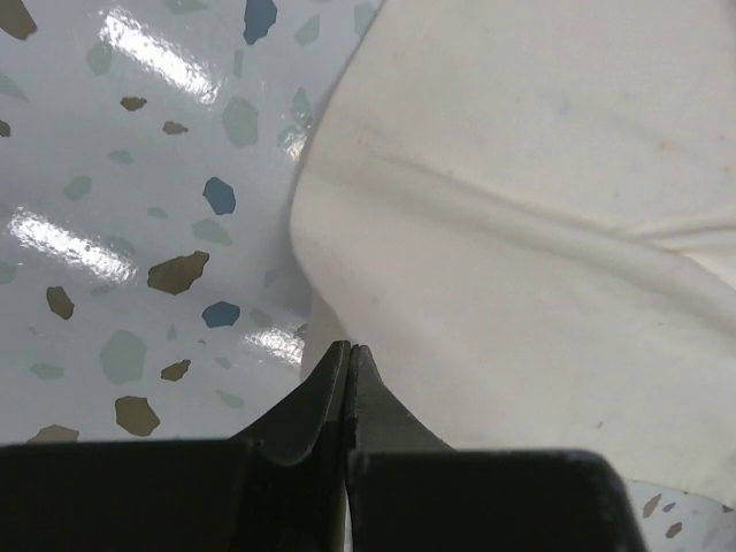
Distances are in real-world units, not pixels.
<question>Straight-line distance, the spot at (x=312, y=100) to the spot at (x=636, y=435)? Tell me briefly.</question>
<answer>Roughly 0.289 metres.</answer>
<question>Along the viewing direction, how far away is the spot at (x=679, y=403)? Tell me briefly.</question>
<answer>About 0.302 metres.</answer>
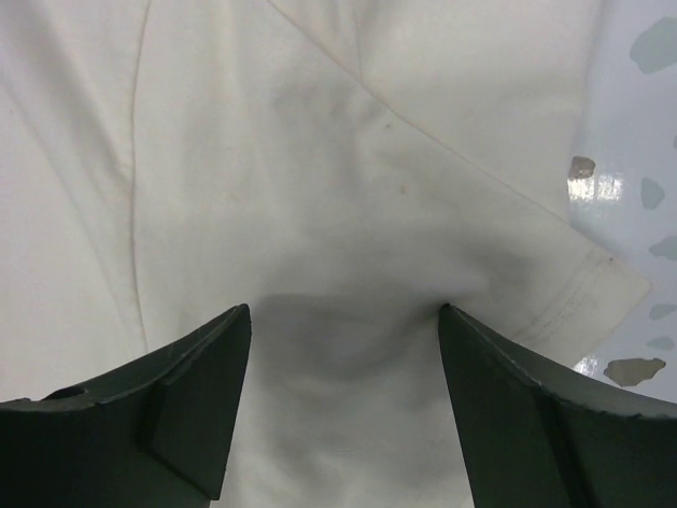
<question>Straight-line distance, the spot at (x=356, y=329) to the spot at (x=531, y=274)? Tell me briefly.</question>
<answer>Roughly 0.064 metres.</answer>
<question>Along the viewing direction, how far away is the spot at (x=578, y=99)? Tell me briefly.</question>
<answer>About 0.132 metres.</answer>
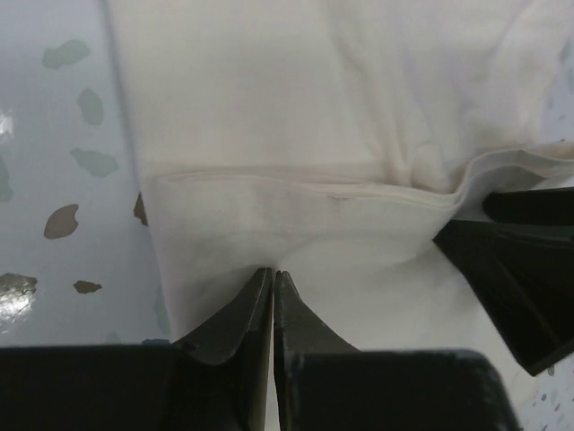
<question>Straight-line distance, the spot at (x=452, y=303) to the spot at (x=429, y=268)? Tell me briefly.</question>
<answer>Roughly 0.038 metres.</answer>
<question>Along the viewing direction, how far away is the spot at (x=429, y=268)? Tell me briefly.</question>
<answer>About 0.198 metres.</answer>
